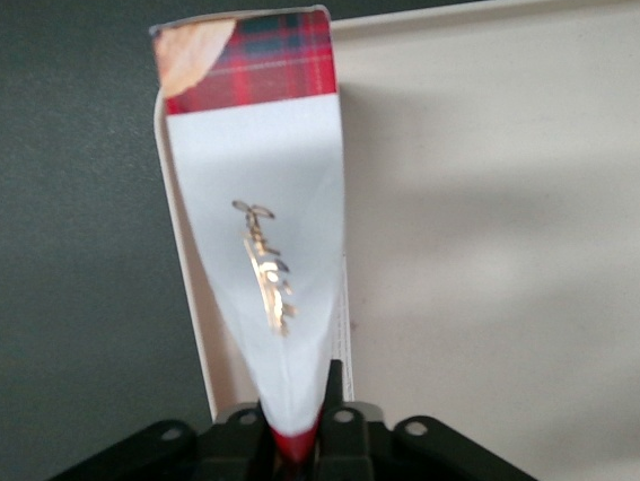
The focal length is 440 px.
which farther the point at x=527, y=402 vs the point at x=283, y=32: the point at x=527, y=402
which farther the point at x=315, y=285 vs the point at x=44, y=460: the point at x=44, y=460
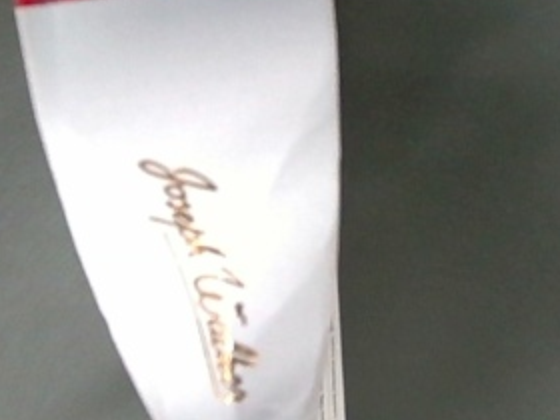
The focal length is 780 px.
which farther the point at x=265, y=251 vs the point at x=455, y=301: the point at x=455, y=301
